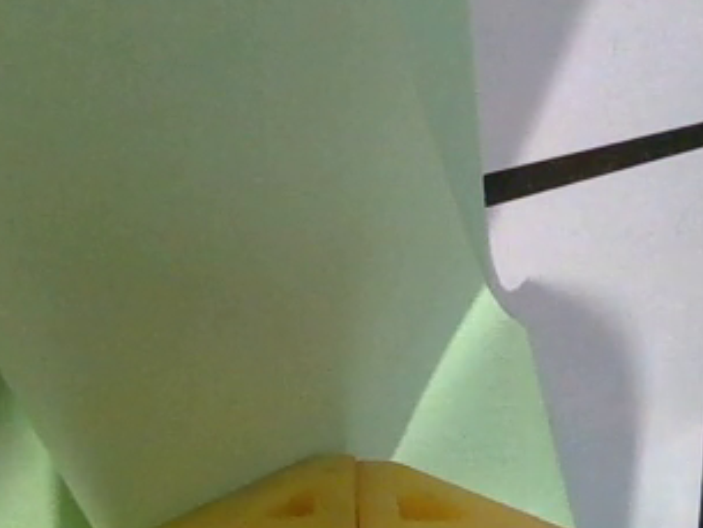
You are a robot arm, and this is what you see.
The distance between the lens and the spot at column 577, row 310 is 12.5 centimeters.
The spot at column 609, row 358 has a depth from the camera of 13.3 centimeters.
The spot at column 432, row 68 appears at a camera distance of 9.5 centimeters.
